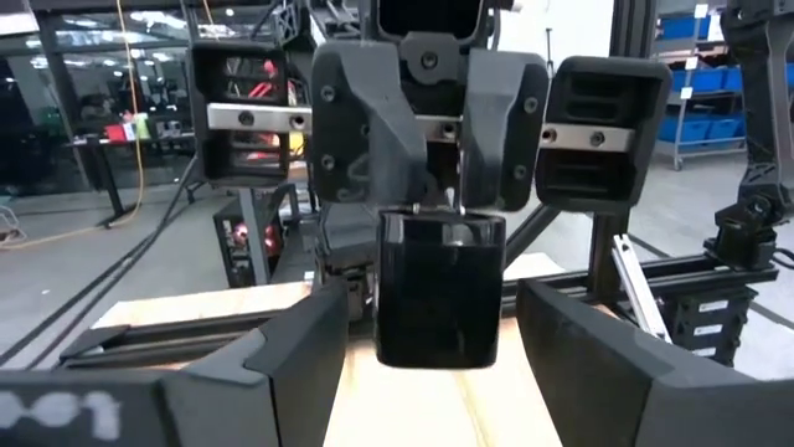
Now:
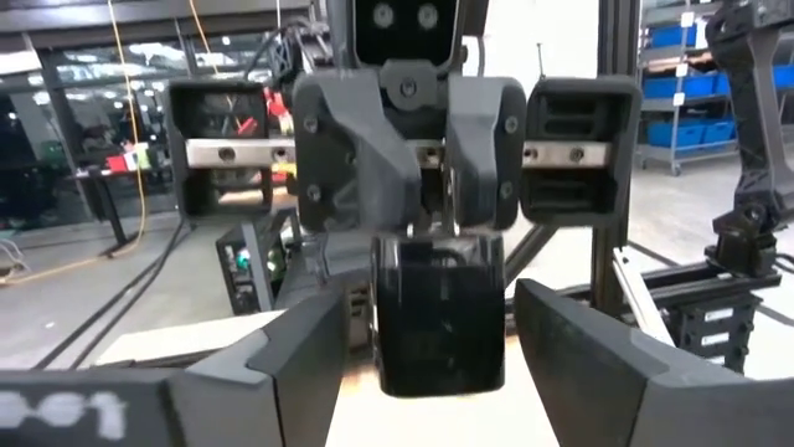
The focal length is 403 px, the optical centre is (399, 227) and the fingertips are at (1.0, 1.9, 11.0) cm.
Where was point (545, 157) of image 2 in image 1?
[564, 139]
